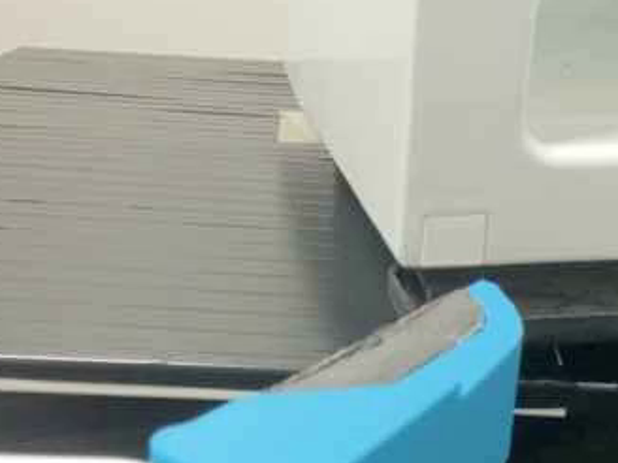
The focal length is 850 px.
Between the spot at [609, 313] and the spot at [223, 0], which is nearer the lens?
The spot at [609, 313].

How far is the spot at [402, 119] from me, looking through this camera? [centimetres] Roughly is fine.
Approx. 23 centimetres.

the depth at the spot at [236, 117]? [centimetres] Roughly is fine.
Approx. 60 centimetres.

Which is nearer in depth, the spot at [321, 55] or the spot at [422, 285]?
The spot at [422, 285].

